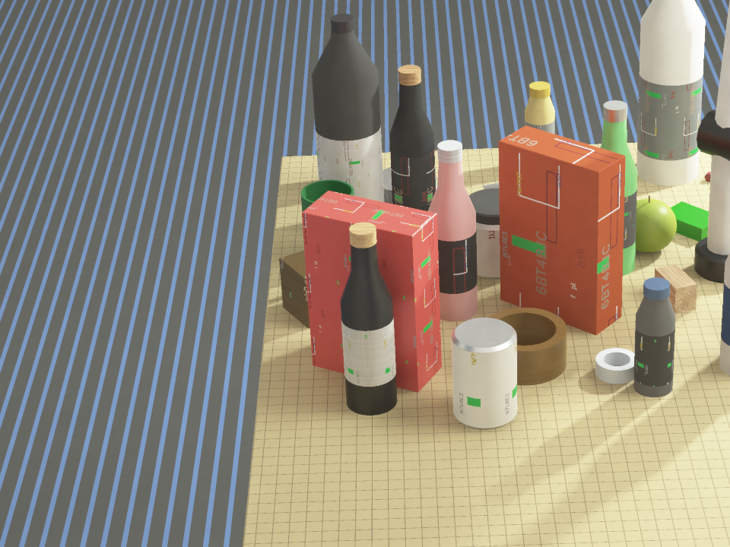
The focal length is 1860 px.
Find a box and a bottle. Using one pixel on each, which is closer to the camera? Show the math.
Box: pixel (398, 271), depth ≈ 212.8 cm
Bottle: pixel (412, 146), depth ≈ 248.2 cm
Depths: 212.8 < 248.2
Answer: box
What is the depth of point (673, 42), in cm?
253.0
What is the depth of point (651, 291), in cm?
210.8
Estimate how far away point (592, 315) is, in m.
2.282
